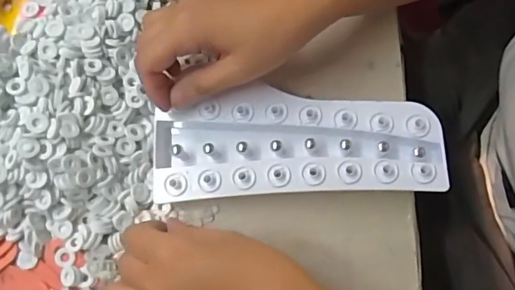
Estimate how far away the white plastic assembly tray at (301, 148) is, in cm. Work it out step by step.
Edge pixels: (154, 145), (443, 132)
Actual span ≈ 23.6 cm
Span in the image = √((443 - 154)² + (145 - 132)²) = 289 px
Focal length ≈ 470 px
Depth = focal length · actual span / span in the image = 470 · 23.6 / 289 = 38.4 cm
